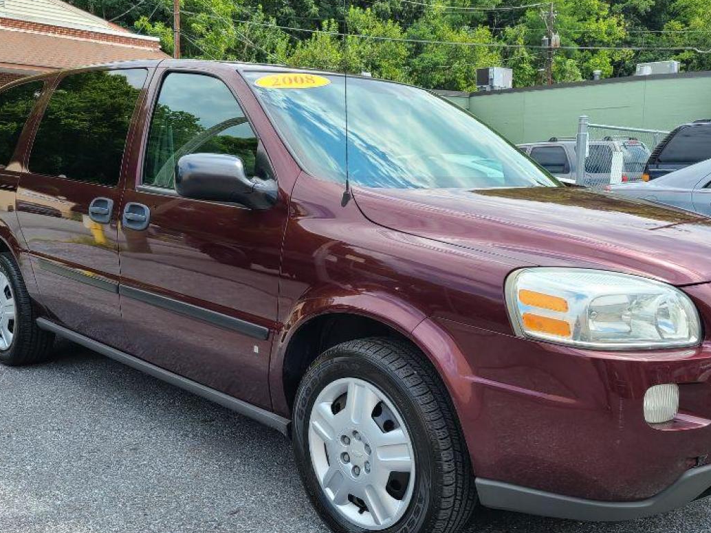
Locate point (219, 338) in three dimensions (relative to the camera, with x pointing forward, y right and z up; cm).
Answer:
(324, -57, -30)

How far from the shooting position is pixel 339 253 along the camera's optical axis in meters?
2.75

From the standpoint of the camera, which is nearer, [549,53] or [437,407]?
[437,407]

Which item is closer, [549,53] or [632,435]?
[632,435]

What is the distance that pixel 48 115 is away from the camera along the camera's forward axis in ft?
14.9

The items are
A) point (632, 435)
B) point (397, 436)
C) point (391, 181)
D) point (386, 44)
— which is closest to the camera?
point (632, 435)

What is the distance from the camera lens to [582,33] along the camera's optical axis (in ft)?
208

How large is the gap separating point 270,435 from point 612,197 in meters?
1.96

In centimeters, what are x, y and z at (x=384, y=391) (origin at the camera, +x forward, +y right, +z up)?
(254, 10, -42)

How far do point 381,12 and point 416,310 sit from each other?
2118 inches

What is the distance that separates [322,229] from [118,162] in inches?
58.3

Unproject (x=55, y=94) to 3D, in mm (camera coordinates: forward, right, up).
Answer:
(4570, -1764, 1009)

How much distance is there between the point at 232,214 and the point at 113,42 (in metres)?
28.4

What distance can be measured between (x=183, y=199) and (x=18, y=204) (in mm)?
1704

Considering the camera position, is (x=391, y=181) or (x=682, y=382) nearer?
(x=682, y=382)

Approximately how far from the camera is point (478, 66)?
5333cm

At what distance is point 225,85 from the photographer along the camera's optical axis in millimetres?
3418

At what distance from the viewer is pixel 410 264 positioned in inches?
99.7

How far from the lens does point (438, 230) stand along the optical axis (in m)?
2.59

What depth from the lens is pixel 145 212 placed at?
355cm

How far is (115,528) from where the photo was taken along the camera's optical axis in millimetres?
2828

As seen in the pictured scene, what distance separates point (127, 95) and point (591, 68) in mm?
63798

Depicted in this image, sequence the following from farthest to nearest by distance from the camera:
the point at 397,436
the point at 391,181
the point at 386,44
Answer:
the point at 386,44 > the point at 391,181 > the point at 397,436
